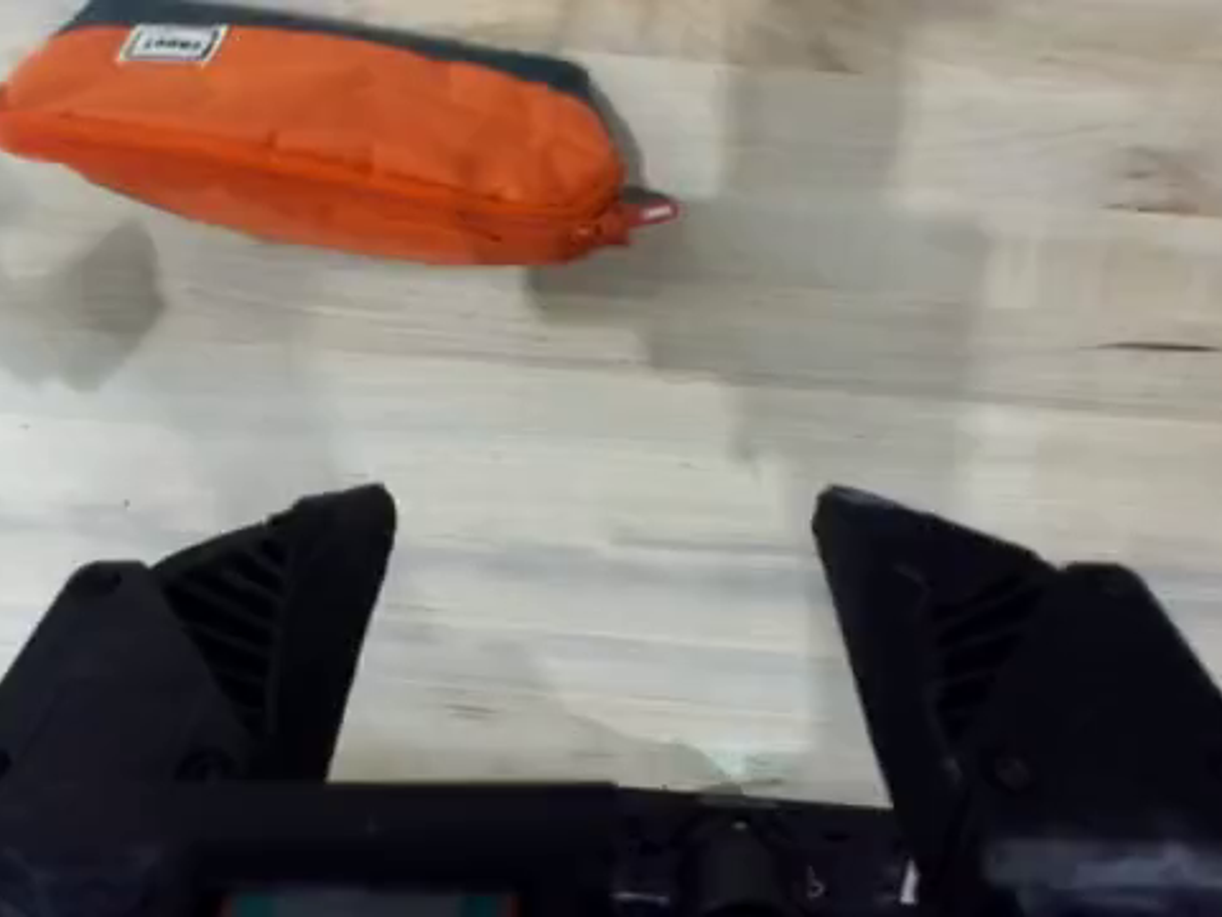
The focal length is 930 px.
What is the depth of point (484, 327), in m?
0.43
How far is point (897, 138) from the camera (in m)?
0.39
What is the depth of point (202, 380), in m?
0.45
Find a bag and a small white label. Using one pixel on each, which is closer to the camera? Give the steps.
Bag: at (319, 131), depth ~ 31.6 cm
Small white label: at (161, 42), depth ~ 34.8 cm
Compare the depths: 31.6 < 34.8
Closer: bag
